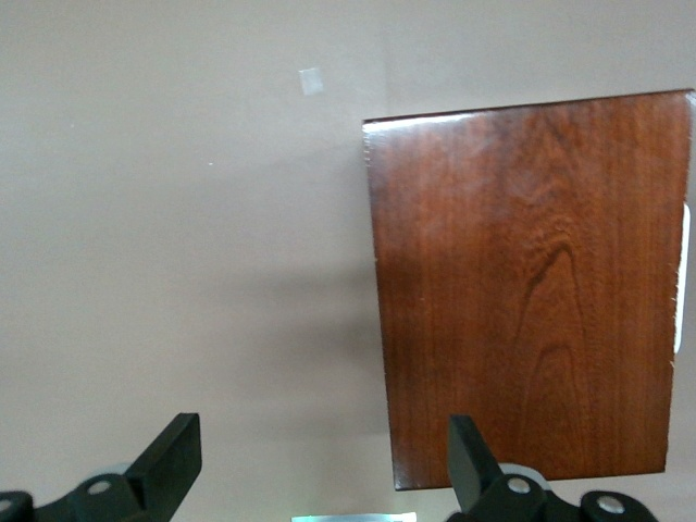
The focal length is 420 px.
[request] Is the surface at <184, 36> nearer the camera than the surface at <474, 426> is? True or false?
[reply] False
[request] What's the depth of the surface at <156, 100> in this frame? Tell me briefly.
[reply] 0.529 m or so.
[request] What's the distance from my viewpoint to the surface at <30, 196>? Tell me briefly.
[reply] Roughly 0.559 m from the viewpoint.
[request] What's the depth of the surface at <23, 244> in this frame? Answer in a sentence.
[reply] I'd say 0.573 m.
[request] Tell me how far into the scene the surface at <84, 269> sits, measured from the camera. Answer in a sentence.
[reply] The camera is 0.579 m from the surface at <84, 269>.
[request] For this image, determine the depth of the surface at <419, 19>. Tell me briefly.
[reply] 0.503 m, roughly.
